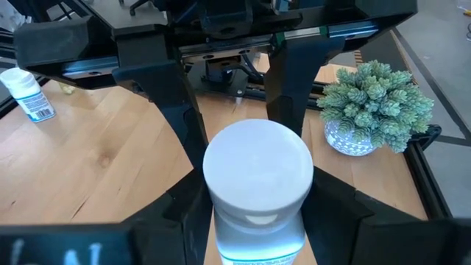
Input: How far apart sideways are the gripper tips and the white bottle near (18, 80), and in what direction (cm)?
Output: 34.8 left
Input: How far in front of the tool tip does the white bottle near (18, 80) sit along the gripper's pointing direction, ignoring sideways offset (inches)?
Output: 10.8
